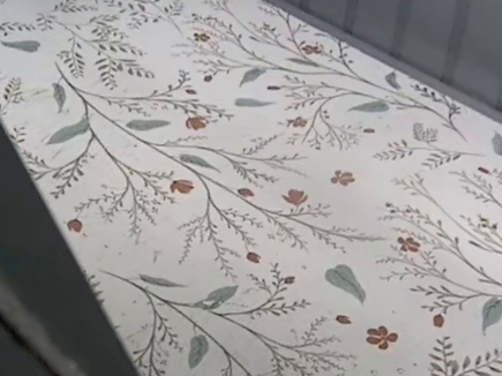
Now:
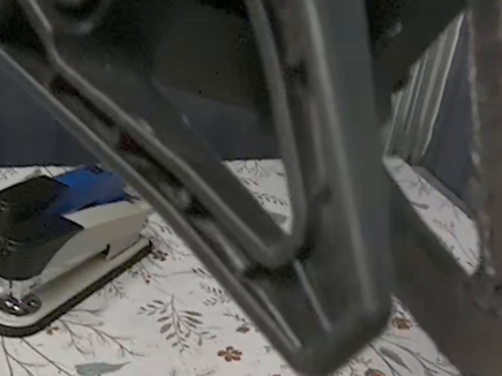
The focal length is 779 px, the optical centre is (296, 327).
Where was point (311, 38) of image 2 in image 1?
moved
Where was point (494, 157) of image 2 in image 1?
moved
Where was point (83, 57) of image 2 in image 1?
moved
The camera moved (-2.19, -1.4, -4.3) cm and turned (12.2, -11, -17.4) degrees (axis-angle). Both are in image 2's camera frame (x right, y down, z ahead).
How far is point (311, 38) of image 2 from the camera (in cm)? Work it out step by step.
In image 1: it moved, so can't triangulate
Depth ≈ 8.6 cm
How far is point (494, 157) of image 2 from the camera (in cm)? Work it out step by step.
In image 1: it moved, so can't triangulate
Depth ≈ 11.6 cm
